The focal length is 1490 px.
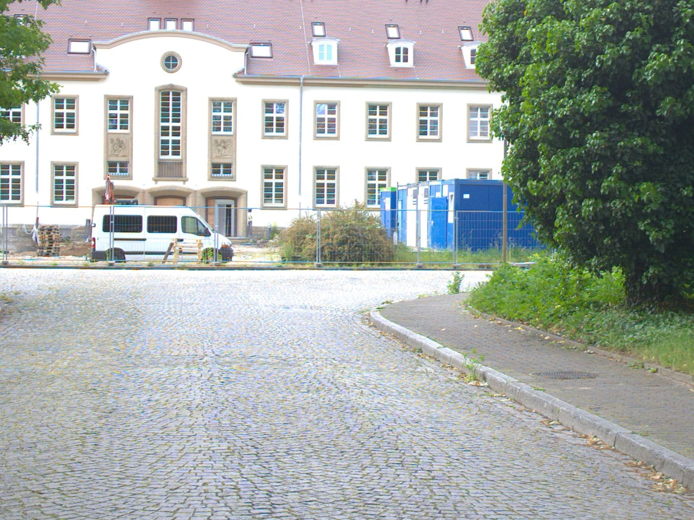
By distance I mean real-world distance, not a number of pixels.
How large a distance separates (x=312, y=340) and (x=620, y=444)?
31.0 feet

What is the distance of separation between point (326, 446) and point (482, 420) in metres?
2.38

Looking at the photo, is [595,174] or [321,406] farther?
[595,174]

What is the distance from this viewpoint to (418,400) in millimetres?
13885

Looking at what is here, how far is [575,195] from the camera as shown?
19.2 m

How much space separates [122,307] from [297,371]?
12798 millimetres

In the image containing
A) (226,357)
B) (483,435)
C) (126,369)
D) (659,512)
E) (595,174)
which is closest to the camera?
(659,512)

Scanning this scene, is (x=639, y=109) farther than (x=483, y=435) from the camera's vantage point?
Yes

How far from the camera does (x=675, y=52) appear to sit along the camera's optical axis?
17.6 meters

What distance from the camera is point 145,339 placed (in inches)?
788

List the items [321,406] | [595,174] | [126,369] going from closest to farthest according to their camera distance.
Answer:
1. [321,406]
2. [126,369]
3. [595,174]

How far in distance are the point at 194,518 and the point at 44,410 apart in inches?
209

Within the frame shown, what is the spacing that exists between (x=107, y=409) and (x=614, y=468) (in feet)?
14.9

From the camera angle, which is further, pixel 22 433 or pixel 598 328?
pixel 598 328

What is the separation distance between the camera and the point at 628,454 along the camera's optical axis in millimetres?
11124

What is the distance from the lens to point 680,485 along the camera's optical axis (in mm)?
9873

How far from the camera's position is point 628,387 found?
1457cm

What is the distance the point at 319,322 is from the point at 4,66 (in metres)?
8.19

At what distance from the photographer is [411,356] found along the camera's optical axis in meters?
18.8

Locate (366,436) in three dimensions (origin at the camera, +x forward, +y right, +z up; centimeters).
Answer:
(1107, 14, -130)

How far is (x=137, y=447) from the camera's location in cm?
1039

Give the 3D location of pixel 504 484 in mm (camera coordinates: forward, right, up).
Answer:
(9303, 980, -1386)

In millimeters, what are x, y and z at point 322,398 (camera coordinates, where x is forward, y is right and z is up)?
(13654, -226, -1256)
